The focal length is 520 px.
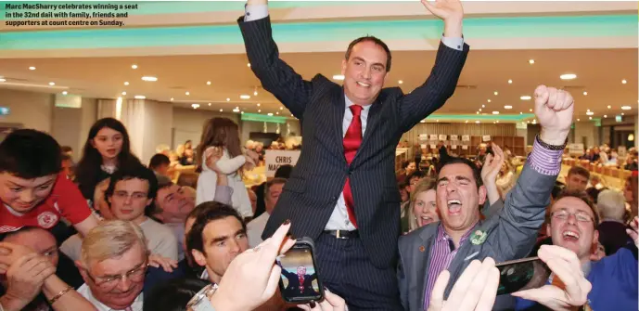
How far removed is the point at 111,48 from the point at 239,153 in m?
3.25

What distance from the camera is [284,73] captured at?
2021mm

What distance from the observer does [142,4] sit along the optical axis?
550 centimetres

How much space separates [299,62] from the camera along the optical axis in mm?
6547

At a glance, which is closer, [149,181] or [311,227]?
[311,227]

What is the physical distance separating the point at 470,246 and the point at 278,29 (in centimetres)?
424

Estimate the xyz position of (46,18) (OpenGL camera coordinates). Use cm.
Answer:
(-290, 146, -552)

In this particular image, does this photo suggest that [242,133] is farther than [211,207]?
Yes

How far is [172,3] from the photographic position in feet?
17.9

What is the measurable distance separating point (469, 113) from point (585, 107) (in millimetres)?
3815

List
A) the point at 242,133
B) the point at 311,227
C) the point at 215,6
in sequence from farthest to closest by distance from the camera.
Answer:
the point at 242,133
the point at 215,6
the point at 311,227

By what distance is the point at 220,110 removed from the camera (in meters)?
20.2

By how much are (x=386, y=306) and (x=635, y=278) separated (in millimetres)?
1116

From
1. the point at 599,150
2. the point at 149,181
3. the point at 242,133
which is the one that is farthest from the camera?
the point at 242,133

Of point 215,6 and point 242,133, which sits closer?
point 215,6

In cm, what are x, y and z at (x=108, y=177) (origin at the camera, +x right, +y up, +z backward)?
(-133, -14, -329)

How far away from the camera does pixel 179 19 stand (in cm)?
527

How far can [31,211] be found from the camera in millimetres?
2480

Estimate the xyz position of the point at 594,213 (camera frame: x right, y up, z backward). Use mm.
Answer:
(1323, -277, -2502)

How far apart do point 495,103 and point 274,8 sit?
916 centimetres

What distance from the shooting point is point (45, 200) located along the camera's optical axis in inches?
101

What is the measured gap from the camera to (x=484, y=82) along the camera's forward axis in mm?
8414

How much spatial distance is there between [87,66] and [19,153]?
19.9ft
